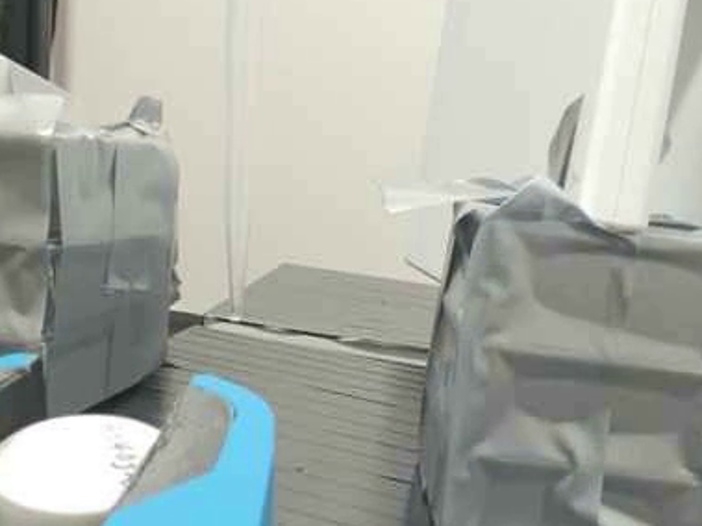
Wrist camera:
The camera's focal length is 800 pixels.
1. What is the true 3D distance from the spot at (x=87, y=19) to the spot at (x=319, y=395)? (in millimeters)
Roughly 1152 millimeters
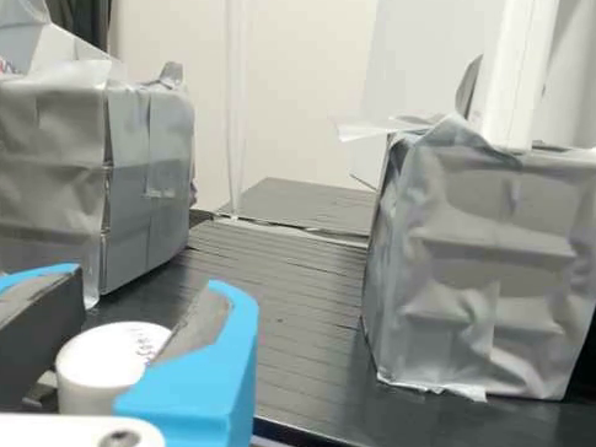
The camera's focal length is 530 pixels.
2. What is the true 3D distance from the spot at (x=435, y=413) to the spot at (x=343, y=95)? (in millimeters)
Roughly 1050 millimeters
